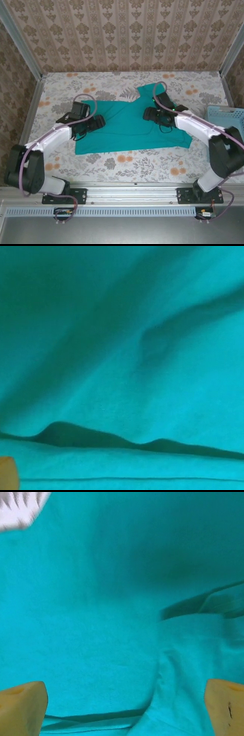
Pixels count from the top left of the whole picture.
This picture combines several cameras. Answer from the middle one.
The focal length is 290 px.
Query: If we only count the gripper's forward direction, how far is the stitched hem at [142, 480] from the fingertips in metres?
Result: 0.050
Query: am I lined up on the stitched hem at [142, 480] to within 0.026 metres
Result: no
